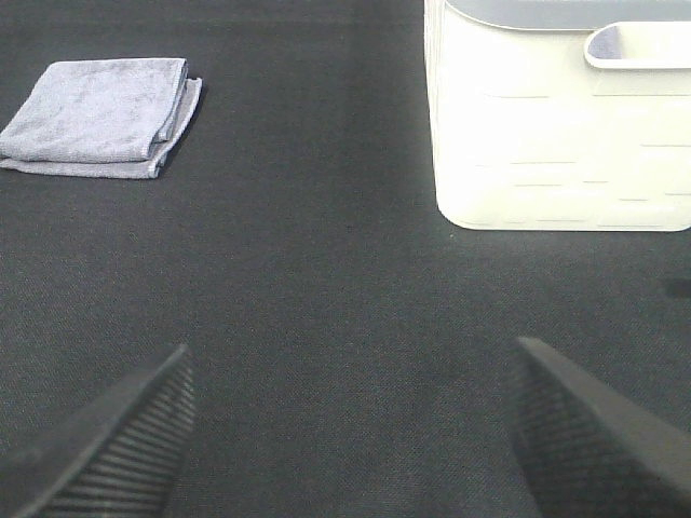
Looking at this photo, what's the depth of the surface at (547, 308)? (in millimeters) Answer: The camera is 411 millimeters from the surface at (547, 308).
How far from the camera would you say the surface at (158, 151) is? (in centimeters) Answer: 53 centimeters or so.
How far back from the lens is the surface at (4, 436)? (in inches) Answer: The surface at (4, 436) sits about 14 inches away.
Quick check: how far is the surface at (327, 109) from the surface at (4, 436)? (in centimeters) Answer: Roughly 40 centimeters.
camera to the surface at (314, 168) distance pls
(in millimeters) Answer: Somewhere near 516 millimeters.
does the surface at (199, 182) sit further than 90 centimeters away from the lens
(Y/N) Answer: N
